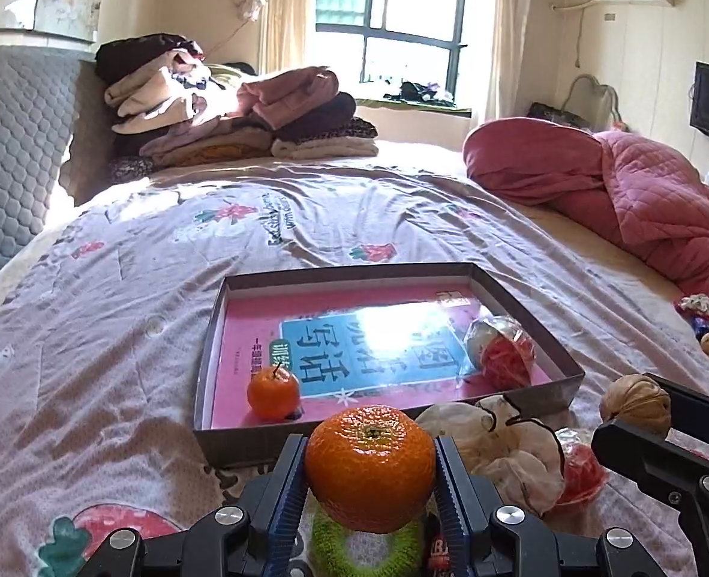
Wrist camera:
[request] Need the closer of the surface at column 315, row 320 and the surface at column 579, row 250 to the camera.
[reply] surface at column 315, row 320
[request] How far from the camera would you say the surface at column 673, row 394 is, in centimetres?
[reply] 10.6
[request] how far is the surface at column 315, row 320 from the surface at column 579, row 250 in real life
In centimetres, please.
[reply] 56.0
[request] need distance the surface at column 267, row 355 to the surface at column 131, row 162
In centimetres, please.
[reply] 119.6
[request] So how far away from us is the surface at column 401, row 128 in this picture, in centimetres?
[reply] 283.3
